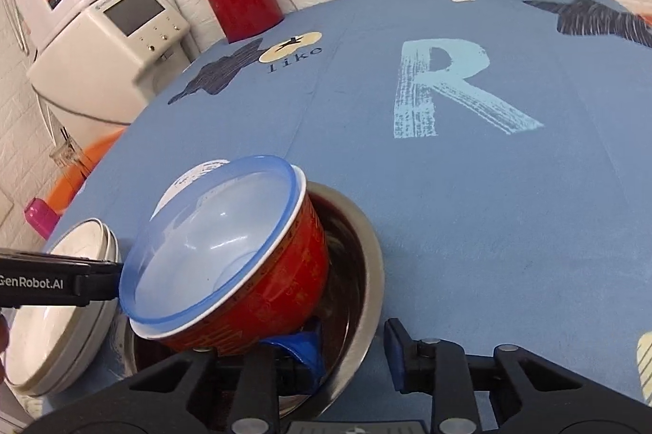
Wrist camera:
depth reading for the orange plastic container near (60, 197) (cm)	71
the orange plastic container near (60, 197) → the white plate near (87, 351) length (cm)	84
